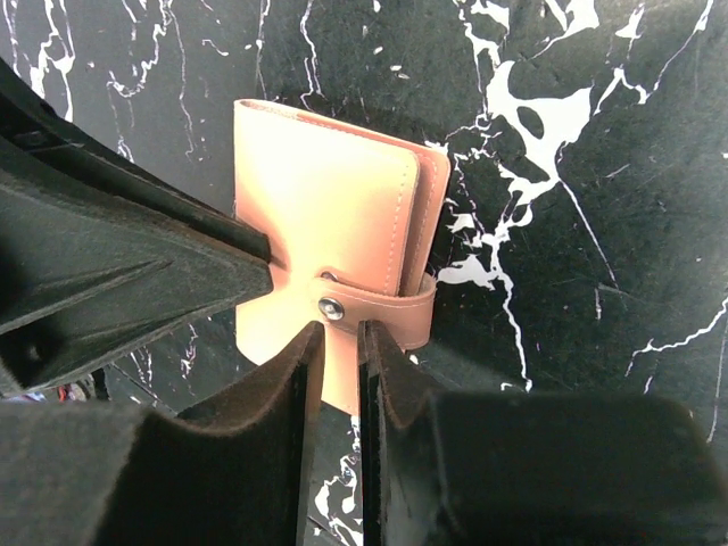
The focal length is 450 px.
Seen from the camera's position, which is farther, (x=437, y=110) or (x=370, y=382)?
(x=437, y=110)

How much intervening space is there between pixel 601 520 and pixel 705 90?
10.8cm

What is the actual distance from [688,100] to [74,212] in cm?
15.2

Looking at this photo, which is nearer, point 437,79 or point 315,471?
point 437,79

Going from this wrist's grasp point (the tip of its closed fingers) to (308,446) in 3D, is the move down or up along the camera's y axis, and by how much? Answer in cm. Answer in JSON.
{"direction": "down", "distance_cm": 2.4}

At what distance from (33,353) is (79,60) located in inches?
5.99

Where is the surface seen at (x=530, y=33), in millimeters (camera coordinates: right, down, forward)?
(42, -61, 111)

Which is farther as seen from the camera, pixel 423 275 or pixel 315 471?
pixel 315 471

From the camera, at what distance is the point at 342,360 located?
0.16 meters

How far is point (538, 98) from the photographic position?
11.6cm

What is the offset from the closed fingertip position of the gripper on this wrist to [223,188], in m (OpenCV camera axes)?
(-0.052, -0.055, 0.042)

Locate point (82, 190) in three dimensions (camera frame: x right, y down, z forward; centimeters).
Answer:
(-7.5, -2.3, 11.8)

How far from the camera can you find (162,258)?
0.14 meters

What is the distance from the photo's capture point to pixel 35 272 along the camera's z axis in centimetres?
12.4

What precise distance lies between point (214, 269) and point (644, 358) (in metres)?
0.13

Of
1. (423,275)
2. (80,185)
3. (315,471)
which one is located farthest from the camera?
(315,471)

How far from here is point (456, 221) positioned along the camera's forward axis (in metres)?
0.14

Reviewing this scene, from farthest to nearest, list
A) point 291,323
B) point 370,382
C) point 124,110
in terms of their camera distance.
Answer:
1. point 124,110
2. point 291,323
3. point 370,382

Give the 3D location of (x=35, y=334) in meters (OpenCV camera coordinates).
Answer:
(-0.099, 0.017, 0.133)

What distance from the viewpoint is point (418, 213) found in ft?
0.45

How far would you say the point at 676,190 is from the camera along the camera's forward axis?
4.25 inches

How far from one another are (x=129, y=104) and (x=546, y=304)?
197mm

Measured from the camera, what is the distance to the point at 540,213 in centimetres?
12.7

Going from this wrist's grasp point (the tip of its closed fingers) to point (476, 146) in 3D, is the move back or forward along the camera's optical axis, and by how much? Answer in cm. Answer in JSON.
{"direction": "back", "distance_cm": 2.0}

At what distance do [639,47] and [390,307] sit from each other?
0.307 ft

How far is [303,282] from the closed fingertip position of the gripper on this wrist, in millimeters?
24

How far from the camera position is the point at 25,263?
0.12m
